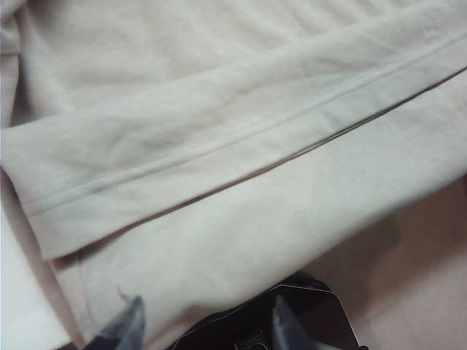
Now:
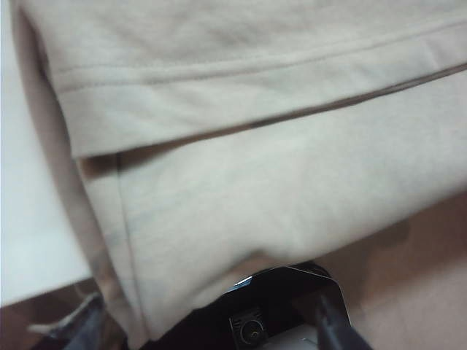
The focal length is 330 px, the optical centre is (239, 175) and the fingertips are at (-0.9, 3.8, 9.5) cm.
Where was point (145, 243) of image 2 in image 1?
[102, 315]
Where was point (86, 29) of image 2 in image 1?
[42, 169]
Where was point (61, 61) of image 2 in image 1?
[27, 197]
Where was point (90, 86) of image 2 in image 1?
[48, 209]
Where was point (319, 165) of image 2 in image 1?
[242, 226]
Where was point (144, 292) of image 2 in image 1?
out of view
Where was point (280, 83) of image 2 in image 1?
[203, 168]
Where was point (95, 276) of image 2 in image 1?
[73, 341]
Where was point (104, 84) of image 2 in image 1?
[60, 205]
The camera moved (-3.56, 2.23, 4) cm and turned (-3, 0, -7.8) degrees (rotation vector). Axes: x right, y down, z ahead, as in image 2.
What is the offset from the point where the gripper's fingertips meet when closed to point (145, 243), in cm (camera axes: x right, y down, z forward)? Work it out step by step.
In image 1: (102, 315)
Lens distortion: small
With the camera's turn undone = (102, 315) rotated by (3, 0, 7.8) degrees = (88, 276)
Shift in x = 88 - 145 = -57 px
Pixels from centre = 88 - 239 = -151 px
Depth = (focal length × move right - pixels from centre × move ahead) / shift = (330 × (-3.56) - (-151) × 4) / (-57) = (-1174.8 - (-604)) / (-57) = -570.8 / (-57) = 10.0 cm
Right of the camera = (x - centre x) × depth / focal length = (145 - 239) × 10.0 / 330 = -2.8 cm
Down from the camera = (y - centre y) × depth / focal length = (243 - 175) × 10.0 / 330 = 2.1 cm
From the fingertips = (right, down, depth) - fingertips = (-2.8, 2.1, 10.0) - (-0.9, 3.8, 9.5) = (-1.9, -1.7, 0.5) cm
Between the fingers? maybe
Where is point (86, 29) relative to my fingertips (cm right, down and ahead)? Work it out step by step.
In image 1: (42, 169)
Lens distortion: small
With the camera's turn undone = (42, 169) rotated by (3, 0, 7.8) degrees = (45, 125)
Shift in y = 125 - 29 = 96 px
Pixels from centre = 125 - 175 = -50 px
Depth = (focal length × move down - pixels from centre × move ahead) / shift = (330 × 2.23 - (-50) × 4) / 96 = (735.9 - (-200)) / 96 = 935.9 / 96 = 9.7 cm
Right of the camera = (x - centre x) × depth / focal length = (86 - 239) × 9.7 / 330 = -4.5 cm
Down from the camera = (y - centre y) × depth / focal length = (29 - 175) × 9.7 / 330 = -4.3 cm
From the fingertips = (right, down, depth) - fingertips = (-4.5, -4.3, 9.7) - (-0.9, 3.8, 9.5) = (-3.6, -8.1, 0.2) cm
Between the fingers? no
